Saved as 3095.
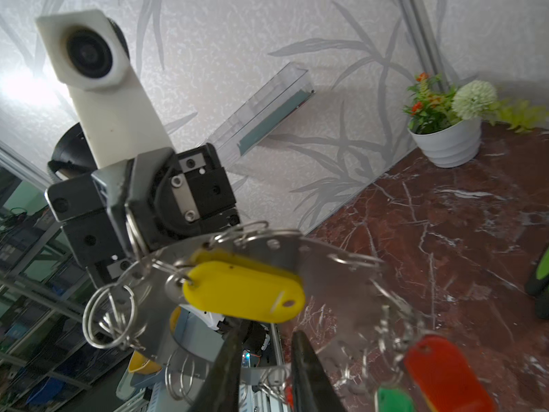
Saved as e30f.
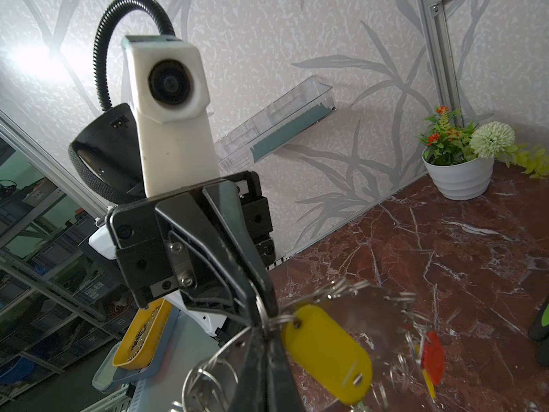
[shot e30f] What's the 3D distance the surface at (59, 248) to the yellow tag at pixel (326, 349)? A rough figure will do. About 274 cm.
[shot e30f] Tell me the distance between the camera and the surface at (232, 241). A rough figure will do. The depth is 11 cm.
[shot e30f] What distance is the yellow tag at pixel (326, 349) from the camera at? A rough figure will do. Estimated at 11 cm.
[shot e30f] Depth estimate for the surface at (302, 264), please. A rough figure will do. Around 72 cm.
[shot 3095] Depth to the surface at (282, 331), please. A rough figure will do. I'd estimate 58 cm.
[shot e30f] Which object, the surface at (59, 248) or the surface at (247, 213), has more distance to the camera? The surface at (59, 248) sits farther back.
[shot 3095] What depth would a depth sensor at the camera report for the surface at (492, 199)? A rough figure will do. Somewhere near 47 cm.
